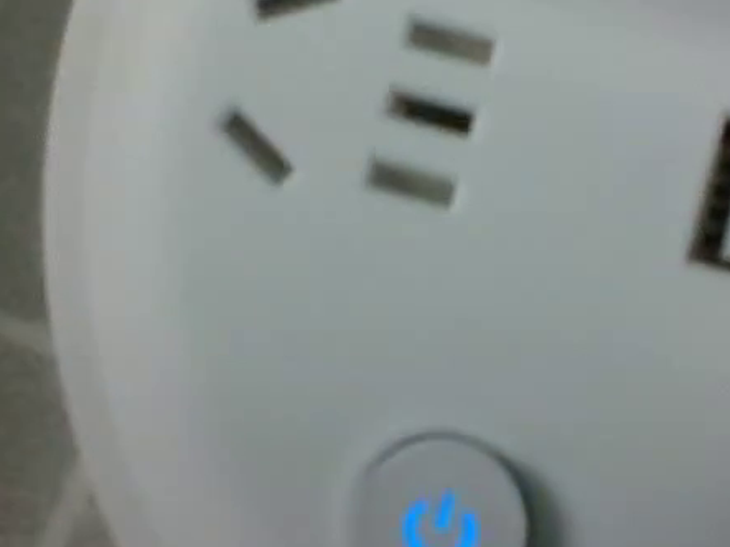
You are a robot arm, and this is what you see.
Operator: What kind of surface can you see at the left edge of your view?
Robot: It is a greyish surface with lighter lines running across it.
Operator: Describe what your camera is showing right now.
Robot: It's a blurry close-up of a white device with rounded edges, showing several dark socket slots, part of a dark rectangular port at the right edge, and a round button with a glowing blue power symbol.
Operator: What distance is there between the lit button at (442, 529) and the spot at (442, 201)?
Robot: 1.1 inches
Operator: Is the spot at (155, 203) less than 10 inches away from where the picture was taken? Answer yes or no.
Robot: yes
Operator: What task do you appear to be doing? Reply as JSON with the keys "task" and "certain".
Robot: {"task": "possibly pressing the power button or plugging something into the white power strip", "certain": false}
